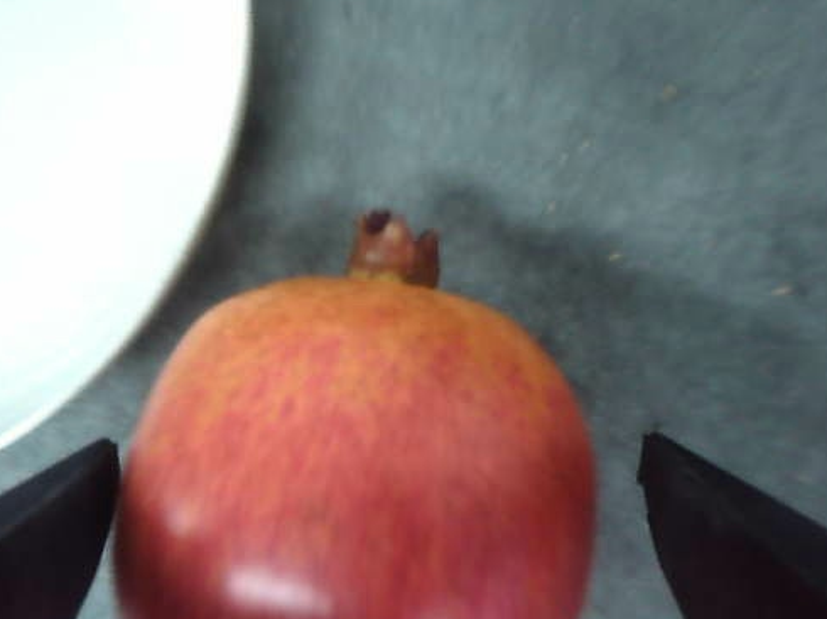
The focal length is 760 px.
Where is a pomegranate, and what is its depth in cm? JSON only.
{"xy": [356, 508], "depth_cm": 9.4}
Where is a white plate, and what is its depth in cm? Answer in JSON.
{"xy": [41, 36], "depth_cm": 20.0}
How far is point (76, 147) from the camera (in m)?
0.19
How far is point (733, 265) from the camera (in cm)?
15.3
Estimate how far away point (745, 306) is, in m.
0.15
